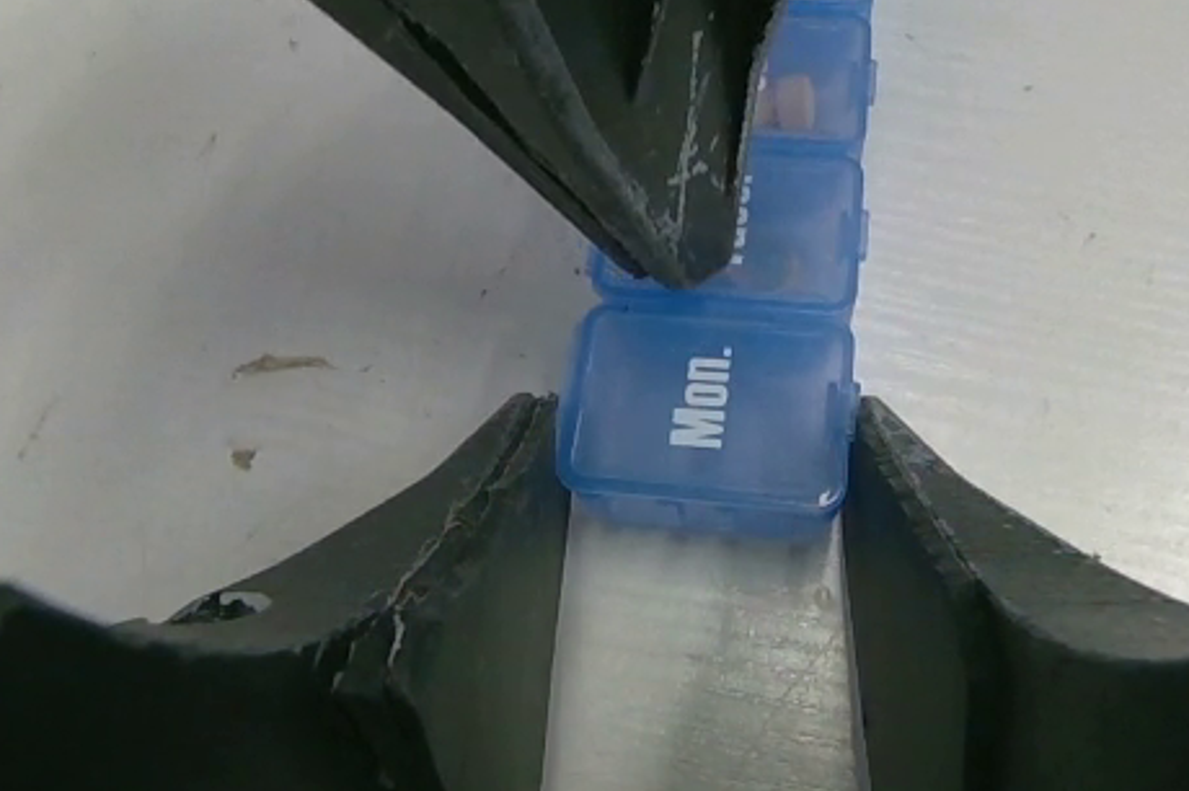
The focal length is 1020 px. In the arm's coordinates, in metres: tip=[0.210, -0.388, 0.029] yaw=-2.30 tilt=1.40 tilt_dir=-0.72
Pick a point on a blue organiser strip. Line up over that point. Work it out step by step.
Blue organiser strip: at (709, 404)
Spot straight below the gripper: (707, 422)
Gap right in the picture ≈ 0.001 m
Gap up in the picture ≈ -0.004 m
Picture right, in the arm's axes = (cos(yaw), sin(yaw)) = (cos(-2.30), sin(-2.30)) = (-0.666, -0.746)
Picture up, in the arm's axes = (-sin(yaw), cos(yaw)) = (0.746, -0.666)
Move = gap right * picture right + gap up * picture up = 0.001 * (-0.666, -0.746) + (-0.004) * (0.746, -0.666) = (-0.004, 0.002) m
Target = tip + move = (0.210, -0.388) + (-0.004, 0.002) = (0.206, -0.386) m
Distance to move = sqrt((-0.004)^2 + 0.002^2) = 0.004 m
Already lined up (within 0.02 m)? 0.004 < 0.02, so yes
